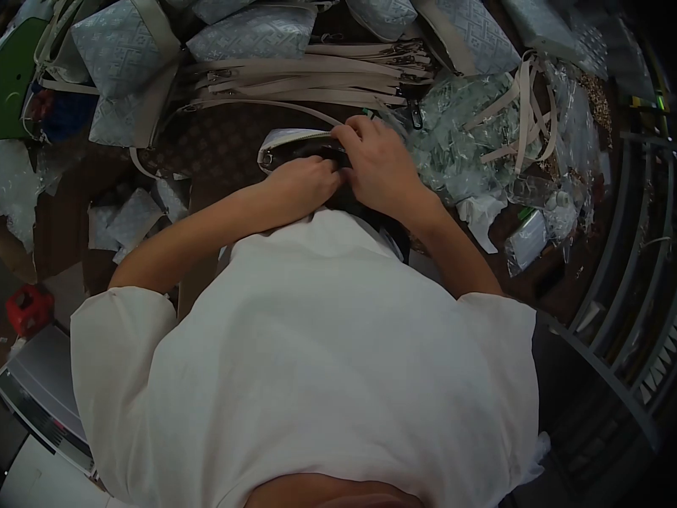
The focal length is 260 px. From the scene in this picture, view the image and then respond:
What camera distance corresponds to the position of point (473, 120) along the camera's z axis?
1.387ft

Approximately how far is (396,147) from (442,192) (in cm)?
28.0

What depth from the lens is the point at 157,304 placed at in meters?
0.198

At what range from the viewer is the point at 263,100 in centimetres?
40.6

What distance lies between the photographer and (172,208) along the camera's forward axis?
0.831m

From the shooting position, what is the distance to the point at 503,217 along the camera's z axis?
53.3 centimetres

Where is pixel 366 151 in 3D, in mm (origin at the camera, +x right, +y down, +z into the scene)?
(31, -106, 256)

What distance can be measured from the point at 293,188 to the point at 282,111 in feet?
0.868

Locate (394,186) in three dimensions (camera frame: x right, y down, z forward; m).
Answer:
(0.058, -0.068, 0.257)

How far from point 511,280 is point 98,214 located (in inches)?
55.88

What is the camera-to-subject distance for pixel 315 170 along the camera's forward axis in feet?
0.886

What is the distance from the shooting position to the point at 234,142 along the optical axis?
43.0 cm

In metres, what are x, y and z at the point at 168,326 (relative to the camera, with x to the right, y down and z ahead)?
(-0.146, 0.064, 0.184)

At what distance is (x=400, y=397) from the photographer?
143 millimetres

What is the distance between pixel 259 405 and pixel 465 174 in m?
0.511

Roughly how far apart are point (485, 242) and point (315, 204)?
469 millimetres

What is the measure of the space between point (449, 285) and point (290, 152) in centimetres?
25.7

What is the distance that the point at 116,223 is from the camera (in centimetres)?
68.7
